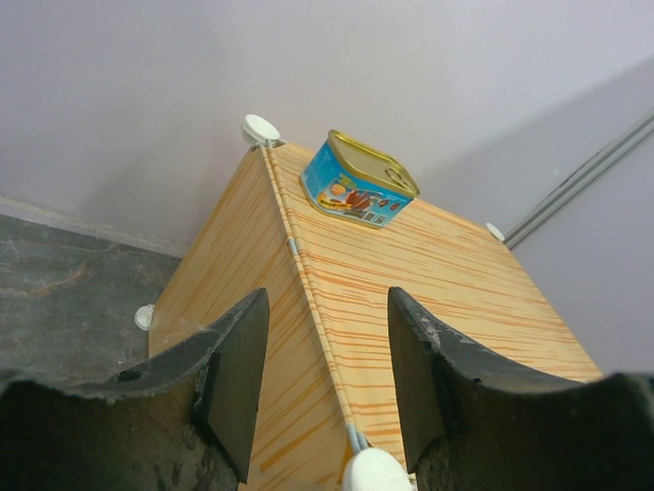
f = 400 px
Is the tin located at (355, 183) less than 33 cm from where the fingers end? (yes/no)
Yes.
